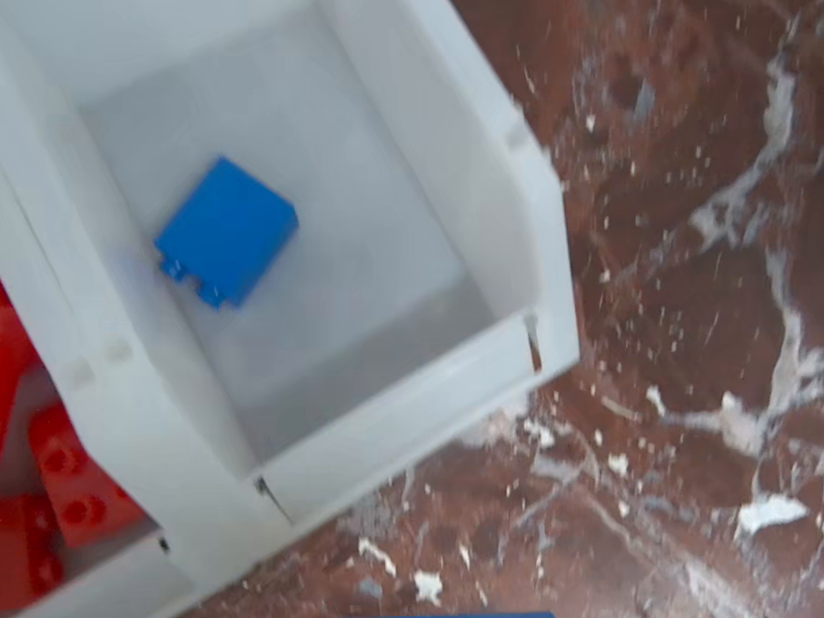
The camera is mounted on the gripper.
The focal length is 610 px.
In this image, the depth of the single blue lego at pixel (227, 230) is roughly 0.211 metres.
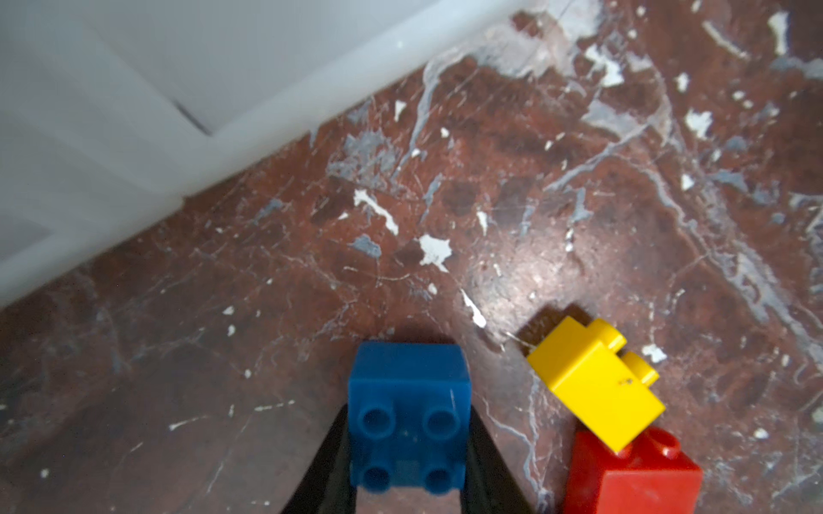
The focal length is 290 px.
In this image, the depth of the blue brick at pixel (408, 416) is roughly 0.074 metres.
